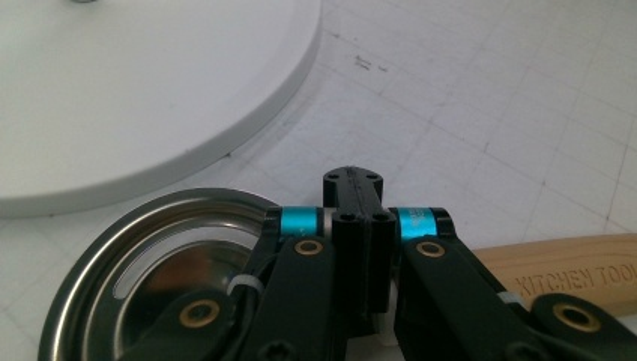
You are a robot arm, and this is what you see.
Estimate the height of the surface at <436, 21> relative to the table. ~0.00 meters
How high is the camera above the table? ~0.10 meters
